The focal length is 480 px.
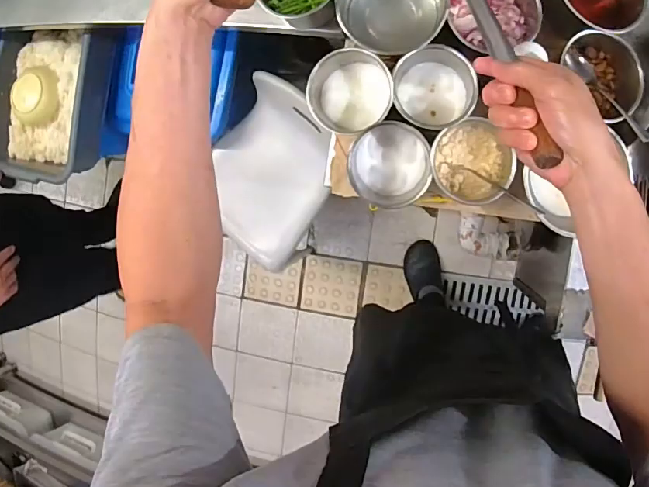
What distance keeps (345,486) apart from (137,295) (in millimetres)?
228

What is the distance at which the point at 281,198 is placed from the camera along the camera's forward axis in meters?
1.05

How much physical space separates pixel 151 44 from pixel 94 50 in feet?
2.31

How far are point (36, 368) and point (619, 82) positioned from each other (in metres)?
2.20

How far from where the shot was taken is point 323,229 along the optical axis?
5.049 feet

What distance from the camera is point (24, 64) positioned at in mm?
980

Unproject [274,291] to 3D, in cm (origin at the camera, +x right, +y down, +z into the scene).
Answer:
(-16.7, 16.1, 157.5)

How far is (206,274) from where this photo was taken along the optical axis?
41.4cm

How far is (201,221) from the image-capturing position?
0.40 meters

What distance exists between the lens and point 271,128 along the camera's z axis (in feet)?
3.44

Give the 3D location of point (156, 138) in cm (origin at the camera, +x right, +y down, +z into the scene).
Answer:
(-13.6, -8.1, 35.9)

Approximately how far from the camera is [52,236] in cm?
113.1

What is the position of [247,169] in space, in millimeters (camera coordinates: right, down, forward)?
(-174, -162, 1051)

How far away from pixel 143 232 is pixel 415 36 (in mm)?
512

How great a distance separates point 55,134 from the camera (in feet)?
3.30

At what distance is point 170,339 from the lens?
0.35m
